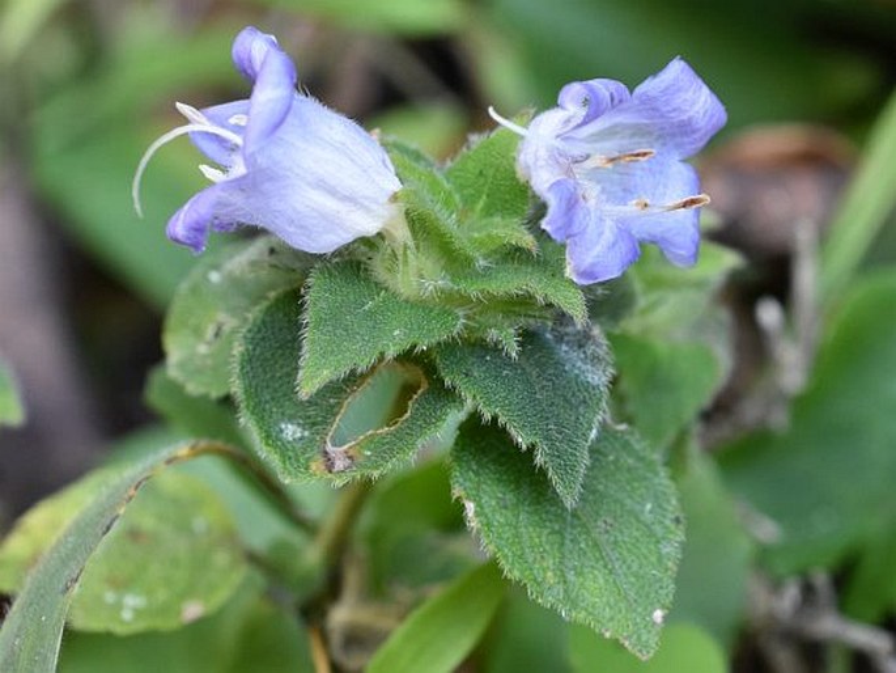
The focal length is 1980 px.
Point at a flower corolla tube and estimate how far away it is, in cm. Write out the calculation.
Pixel: (281, 163)
Edges: (177, 108), (399, 215)
Size in pixels = √((399 − 177)² + (215 − 108)²) = 246 px
Actual size ≈ 2.6 cm
Depth = focal length × actual size ÷ size in pixels = 1980 × 2.6 ÷ 246 = 20.9 cm
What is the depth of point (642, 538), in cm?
21.9
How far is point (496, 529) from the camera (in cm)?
21.1
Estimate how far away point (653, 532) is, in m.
0.220
